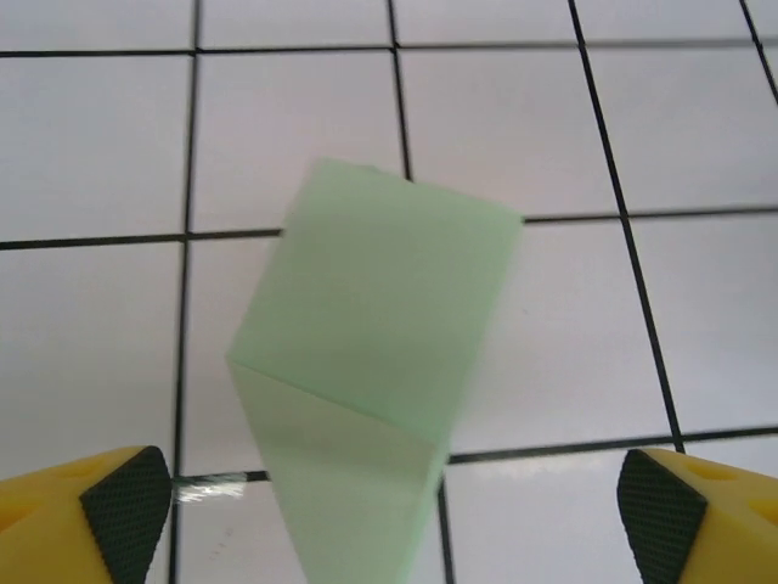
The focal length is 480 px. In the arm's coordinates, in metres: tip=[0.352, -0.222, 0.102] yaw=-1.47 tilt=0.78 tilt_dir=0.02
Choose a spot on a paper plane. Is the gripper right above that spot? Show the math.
Paper plane: at (364, 365)
Going straight down, the gripper lands at: (371, 460)
Offset right in the image ≈ -0.003 m
Offset up in the image ≈ 0.037 m
Image right, in the arm's axes = (cos(yaw), sin(yaw)) = (cos(-1.47), sin(-1.47)) = (0.101, -0.995)
Image up, in the arm's axes = (-sin(yaw), cos(yaw)) = (0.995, 0.101)
Move = offset right × image right + offset up × image up = -0.003 × (0.101, -0.995) + 0.037 × (0.995, 0.101) = (0.037, 0.007) m
New position = tip + move = (0.352, -0.222) + (0.037, 0.007) = (0.389, -0.215) m
Length of the move = √(0.037² + 0.007²) = 0.038 m
Lined up (within 0.02 m)? 0.038 ≥ 0.02, so no
